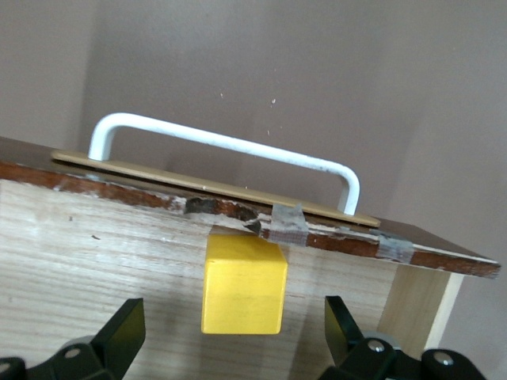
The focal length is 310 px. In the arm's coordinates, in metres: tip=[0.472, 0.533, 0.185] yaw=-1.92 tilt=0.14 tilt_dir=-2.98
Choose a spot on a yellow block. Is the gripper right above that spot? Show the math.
Yellow block: pixel (243, 283)
Going straight down, the gripper lands at: (234, 288)
Gap right in the picture ≈ 0.005 m
Gap up in the picture ≈ 0.003 m
Picture right, in the arm's axes = (cos(yaw), sin(yaw)) = (cos(-1.92), sin(-1.92)) = (-0.342, -0.940)
Picture up, in the arm's axes = (-sin(yaw), cos(yaw)) = (0.940, -0.342)
Move = gap right · picture right + gap up · picture up = 0.005 · (-0.342, -0.940) + 0.003 · (0.940, -0.342) = (0.001, -0.006) m
New position = tip + move = (0.472, 0.533) + (0.001, -0.006) = (0.473, 0.527) m
Distance to move = √(0.001² + (-0.006)²) = 0.006 m
Lined up (within 0.02 m)? 0.006 < 0.02, so yes
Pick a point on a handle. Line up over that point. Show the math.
Handle: pixel (230, 142)
Going straight down, the gripper lands at: (234, 288)
Gap right in the picture ≈ 0.000 m
Gap up in the picture ≈ 0.081 m
Picture right, in the arm's axes = (cos(yaw), sin(yaw)) = (cos(-1.92), sin(-1.92)) = (-0.342, -0.940)
Picture up, in the arm's axes = (-sin(yaw), cos(yaw)) = (0.940, -0.342)
Move = gap right · picture right + gap up · picture up = 0.000 · (-0.342, -0.940) + 0.081 · (0.940, -0.342) = (0.076, -0.028) m
New position = tip + move = (0.472, 0.533) + (0.076, -0.028) = (0.548, 0.505) m
Distance to move = √(0.076² + (-0.028)²) = 0.081 m
Already lined up (within 0.02 m)? 0.081 ≥ 0.02, so no
